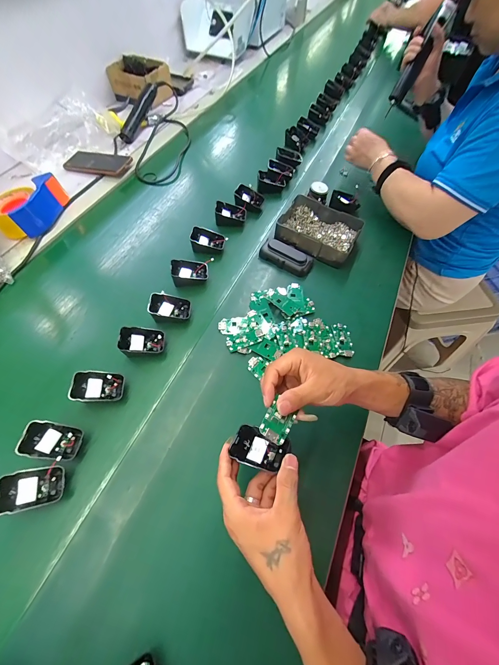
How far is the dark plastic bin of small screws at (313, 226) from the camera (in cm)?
60.4
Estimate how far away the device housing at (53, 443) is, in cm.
38.5
